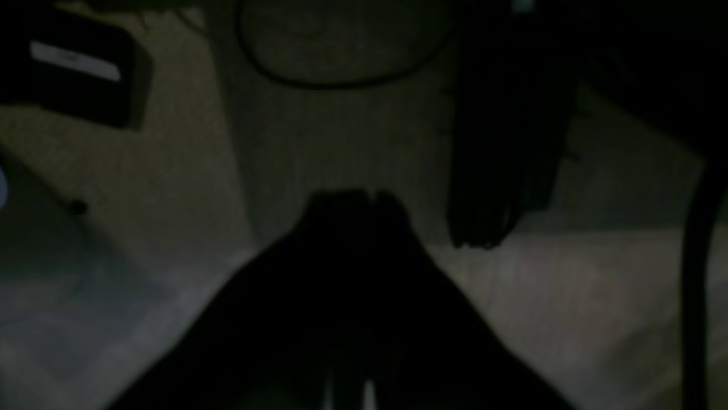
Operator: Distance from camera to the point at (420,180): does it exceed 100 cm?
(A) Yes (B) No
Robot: B
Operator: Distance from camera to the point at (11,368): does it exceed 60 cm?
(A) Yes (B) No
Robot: A
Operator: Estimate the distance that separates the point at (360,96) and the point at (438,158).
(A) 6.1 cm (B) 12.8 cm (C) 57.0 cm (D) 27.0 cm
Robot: B
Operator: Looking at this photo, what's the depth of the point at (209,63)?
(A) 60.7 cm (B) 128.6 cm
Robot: A
